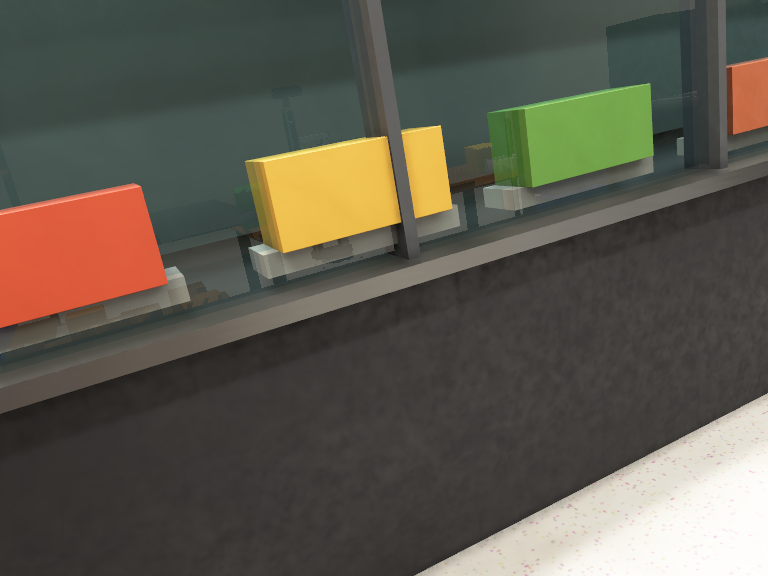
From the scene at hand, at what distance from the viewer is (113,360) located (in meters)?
1.286

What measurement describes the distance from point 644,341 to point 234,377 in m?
1.384

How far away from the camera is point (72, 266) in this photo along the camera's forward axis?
1.283 meters

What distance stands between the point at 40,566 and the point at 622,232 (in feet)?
5.946

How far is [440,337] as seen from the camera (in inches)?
68.07

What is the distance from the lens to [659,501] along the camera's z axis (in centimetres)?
197.2

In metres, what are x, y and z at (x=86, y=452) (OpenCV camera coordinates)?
(-0.662, 0.366, 1.374)

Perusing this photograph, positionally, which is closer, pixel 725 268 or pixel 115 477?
pixel 115 477

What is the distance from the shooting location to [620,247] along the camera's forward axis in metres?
1.965

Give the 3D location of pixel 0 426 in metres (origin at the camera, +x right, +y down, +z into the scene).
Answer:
(-0.801, 0.289, 1.289)

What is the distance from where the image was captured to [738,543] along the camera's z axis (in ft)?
5.746

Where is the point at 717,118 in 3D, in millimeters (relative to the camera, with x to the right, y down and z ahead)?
(1097, -557, 2031)

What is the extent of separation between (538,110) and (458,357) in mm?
728

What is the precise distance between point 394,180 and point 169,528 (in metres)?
1.014

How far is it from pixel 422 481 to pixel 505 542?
368 millimetres

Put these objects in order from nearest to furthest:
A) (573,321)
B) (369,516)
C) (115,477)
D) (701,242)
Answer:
(115,477) → (369,516) → (573,321) → (701,242)

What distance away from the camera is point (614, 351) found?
2.040 meters

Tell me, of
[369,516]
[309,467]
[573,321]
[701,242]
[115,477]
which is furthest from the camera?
[701,242]

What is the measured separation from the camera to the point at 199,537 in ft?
5.010

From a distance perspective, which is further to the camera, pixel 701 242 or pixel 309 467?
pixel 701 242

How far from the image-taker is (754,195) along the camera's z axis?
7.227 ft

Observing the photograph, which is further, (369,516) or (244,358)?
(369,516)

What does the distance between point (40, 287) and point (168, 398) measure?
36.8 centimetres
